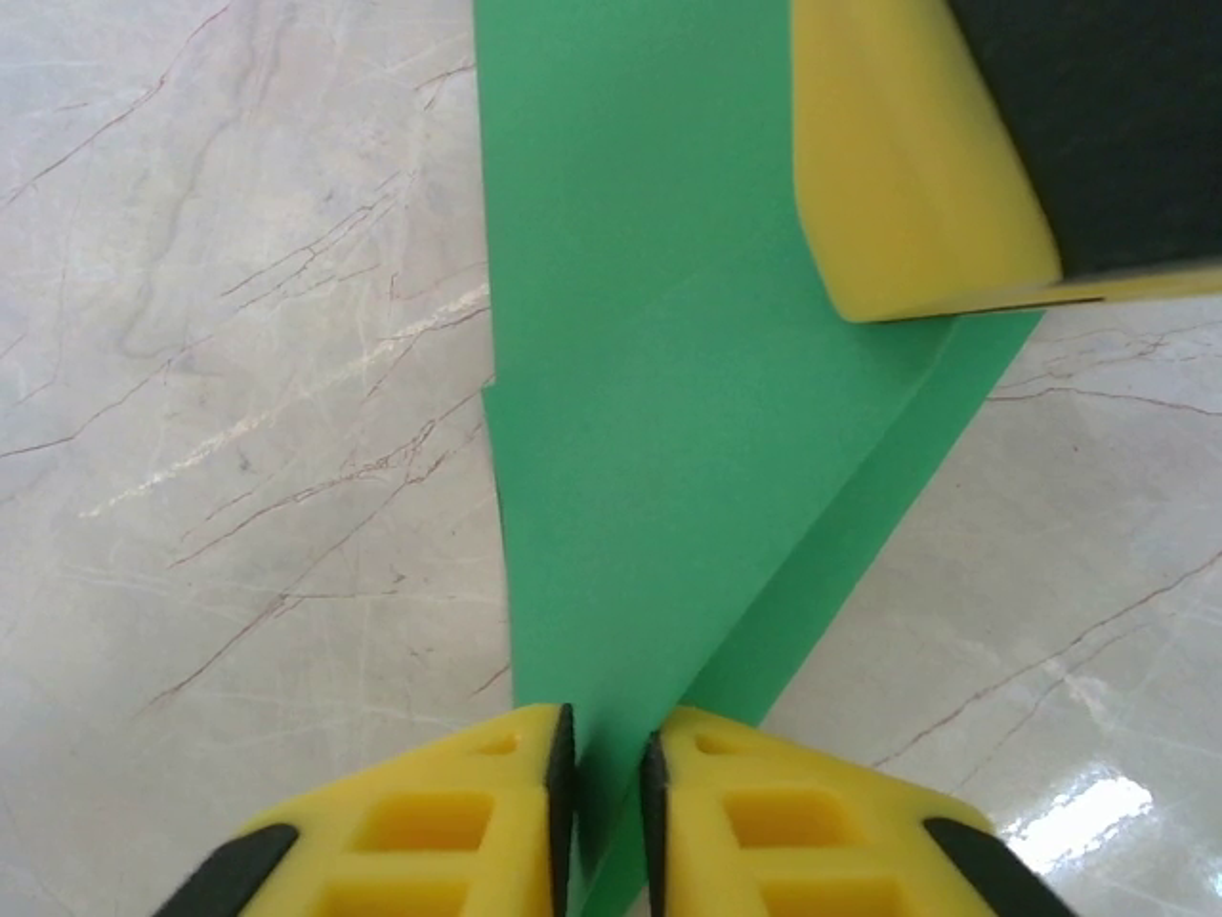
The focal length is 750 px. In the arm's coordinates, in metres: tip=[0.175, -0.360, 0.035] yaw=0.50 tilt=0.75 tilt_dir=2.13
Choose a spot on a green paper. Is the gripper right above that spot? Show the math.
Green paper: pixel (715, 447)
Spot straight below the gripper: (608, 741)
Error right in the image ≈ 0.016 m
Error up in the image ≈ 0.041 m
Image right, in the arm's axes = (cos(yaw), sin(yaw)) = (cos(0.50), sin(0.50)) = (0.878, 0.479)
Image up, in the arm's axes = (-sin(yaw), cos(yaw)) = (-0.479, 0.878)
Move = error right × image right + error up × image up = 0.016 × (0.878, 0.479) + 0.041 × (-0.479, 0.878) = (-0.006, 0.044) m
New position = tip + move = (0.175, -0.360) + (-0.006, 0.044) = (0.169, -0.316) m
Length of the move = √((-0.006)² + 0.044²) = 0.044 m
Lined up (within 0.02 m)? 0.044 ≥ 0.02, so no
